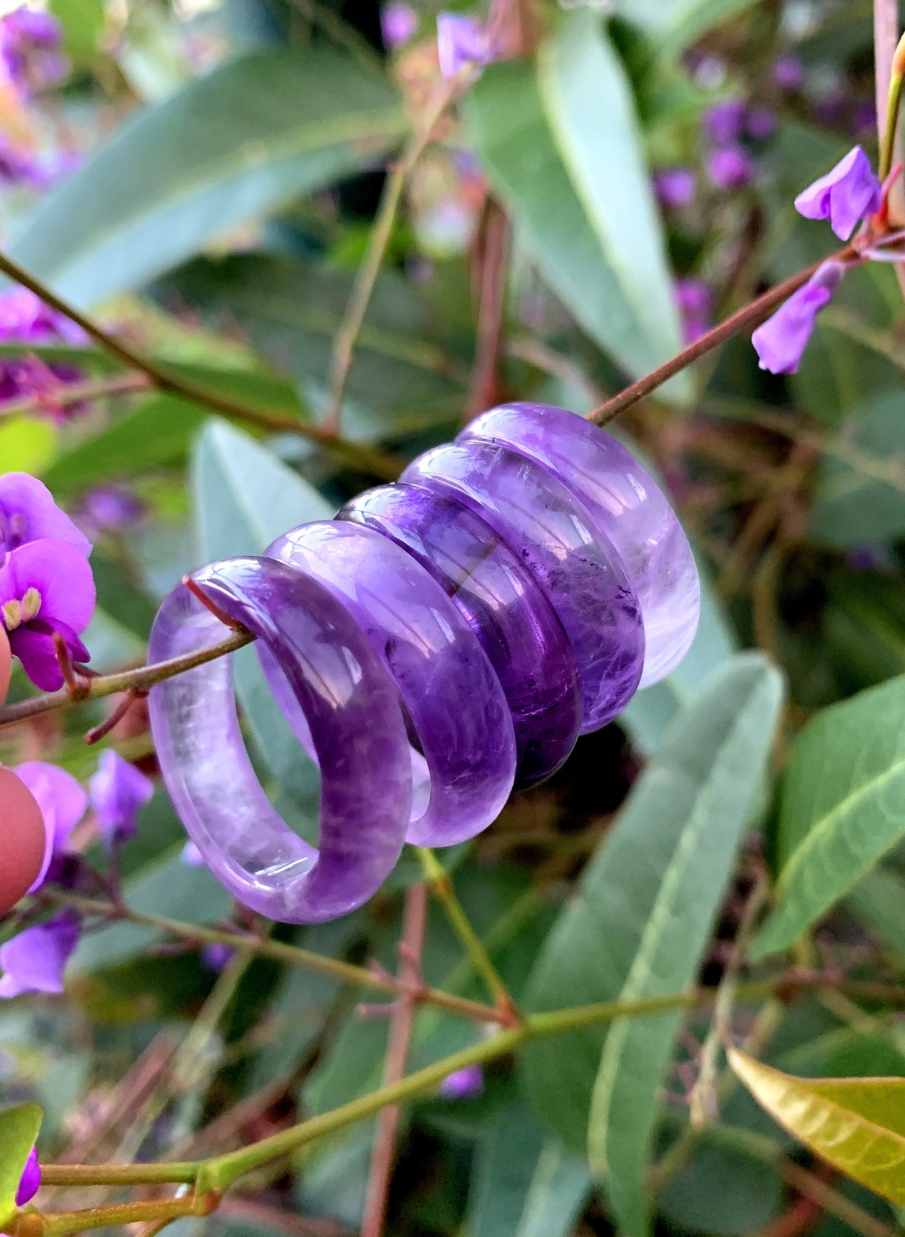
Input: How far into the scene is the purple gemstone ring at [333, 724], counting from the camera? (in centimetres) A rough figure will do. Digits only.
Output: 7
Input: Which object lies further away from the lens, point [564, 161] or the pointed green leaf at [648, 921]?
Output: point [564, 161]
